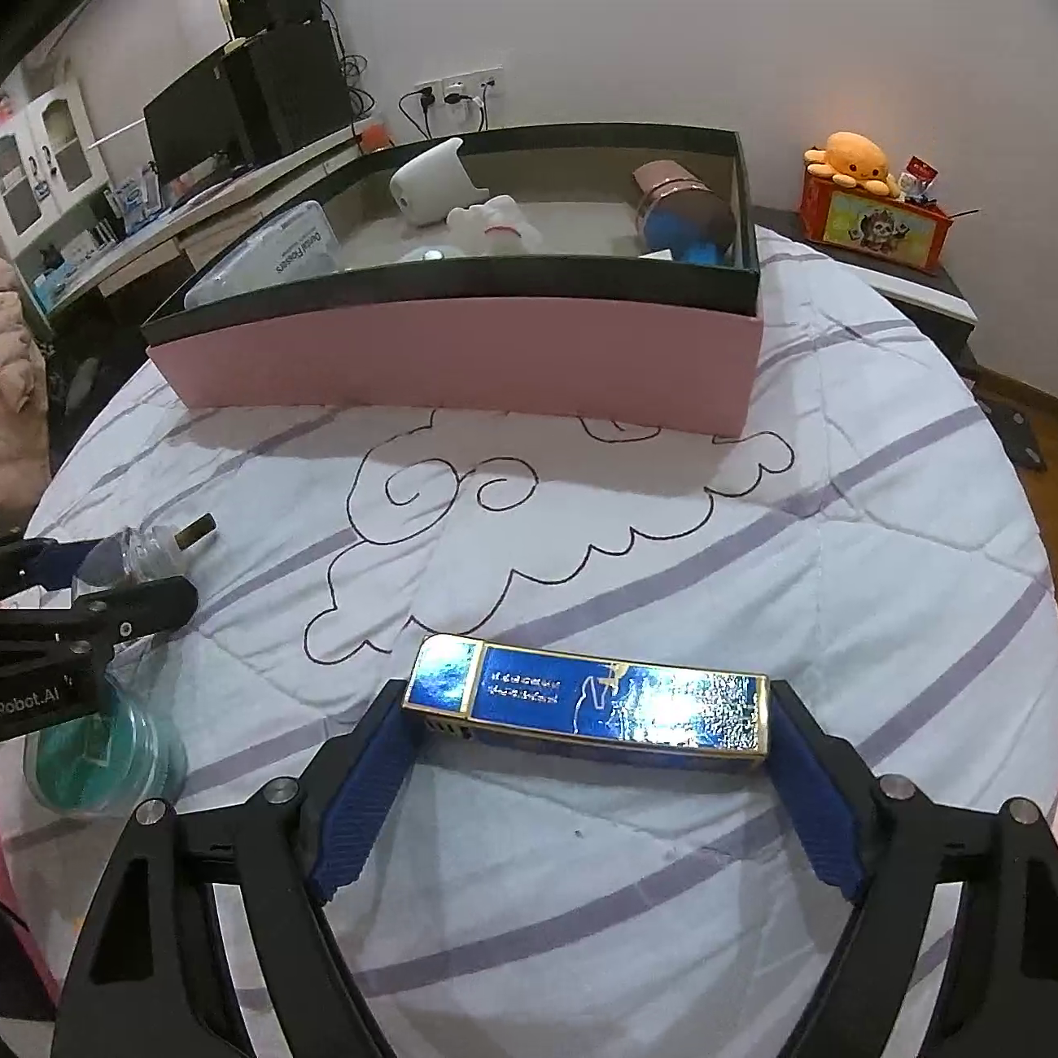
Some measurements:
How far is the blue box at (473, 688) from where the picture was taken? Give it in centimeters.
10.5 centimeters
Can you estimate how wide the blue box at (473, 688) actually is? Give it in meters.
0.022 meters
